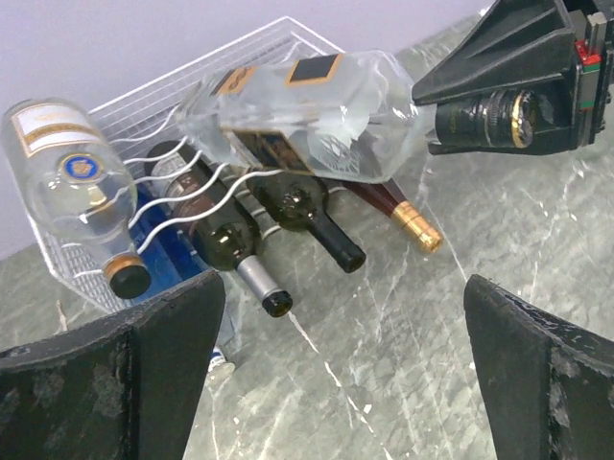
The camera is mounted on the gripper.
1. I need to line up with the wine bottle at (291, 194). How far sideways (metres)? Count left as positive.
0.075
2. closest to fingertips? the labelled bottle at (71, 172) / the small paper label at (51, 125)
labelled bottle
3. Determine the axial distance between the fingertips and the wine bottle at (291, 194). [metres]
0.253
